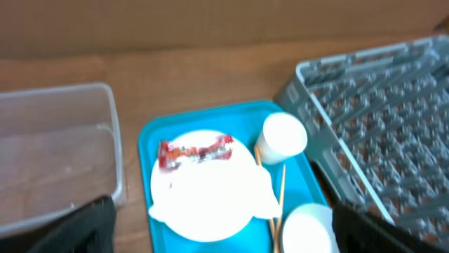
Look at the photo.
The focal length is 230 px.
- From the camera's point of view, which way should the gripper move to reach the red wrapper, left or right?
= left
- Would a small move of the gripper to the camera's left take it farther from the red wrapper?
= no
